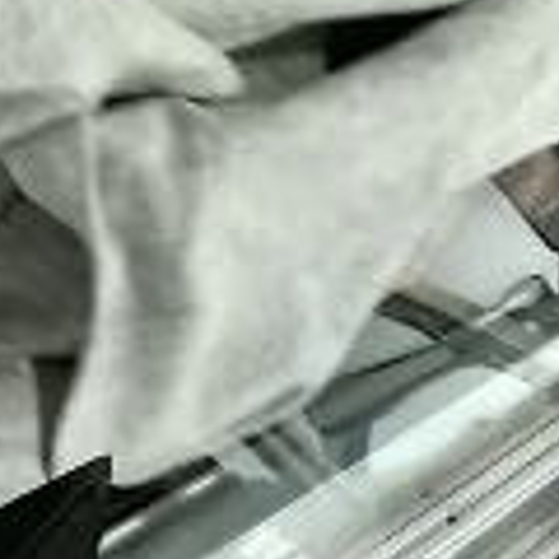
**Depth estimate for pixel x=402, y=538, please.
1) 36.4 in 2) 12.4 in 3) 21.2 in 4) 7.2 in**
3

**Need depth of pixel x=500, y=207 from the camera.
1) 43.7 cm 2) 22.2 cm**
1

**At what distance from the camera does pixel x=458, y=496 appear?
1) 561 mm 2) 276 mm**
1

